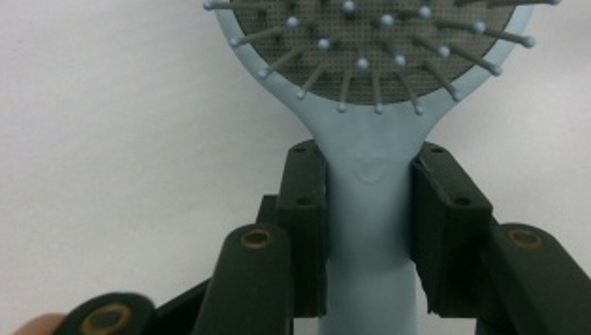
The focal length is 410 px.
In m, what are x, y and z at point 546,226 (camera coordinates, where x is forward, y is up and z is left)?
(0.144, -0.022, -0.093)

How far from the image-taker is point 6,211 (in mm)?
146

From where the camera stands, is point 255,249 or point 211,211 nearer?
point 255,249

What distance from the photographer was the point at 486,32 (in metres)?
0.071

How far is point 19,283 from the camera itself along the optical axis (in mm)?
144

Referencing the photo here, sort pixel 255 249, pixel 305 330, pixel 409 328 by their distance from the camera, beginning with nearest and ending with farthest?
1. pixel 255 249
2. pixel 409 328
3. pixel 305 330

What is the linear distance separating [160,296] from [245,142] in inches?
2.32

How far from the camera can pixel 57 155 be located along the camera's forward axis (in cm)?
14.7

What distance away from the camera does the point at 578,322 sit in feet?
0.161

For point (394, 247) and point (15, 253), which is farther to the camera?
point (15, 253)

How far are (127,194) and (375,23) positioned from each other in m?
0.108

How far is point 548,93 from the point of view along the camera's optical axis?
0.147 meters

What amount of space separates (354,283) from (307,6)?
0.058 metres

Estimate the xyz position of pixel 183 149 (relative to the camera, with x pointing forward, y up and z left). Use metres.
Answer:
(0.147, 0.006, 0.039)

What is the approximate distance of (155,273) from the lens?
14.4 cm

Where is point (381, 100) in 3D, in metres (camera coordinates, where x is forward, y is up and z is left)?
(0.081, 0.014, -0.017)

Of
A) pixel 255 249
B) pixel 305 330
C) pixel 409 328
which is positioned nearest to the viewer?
pixel 255 249

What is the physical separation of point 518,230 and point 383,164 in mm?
29

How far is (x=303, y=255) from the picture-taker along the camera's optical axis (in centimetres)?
7.5

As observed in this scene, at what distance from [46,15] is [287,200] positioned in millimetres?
129

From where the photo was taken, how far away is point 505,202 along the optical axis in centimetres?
14.5

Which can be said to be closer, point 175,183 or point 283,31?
point 283,31

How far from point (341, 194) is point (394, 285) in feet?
0.076
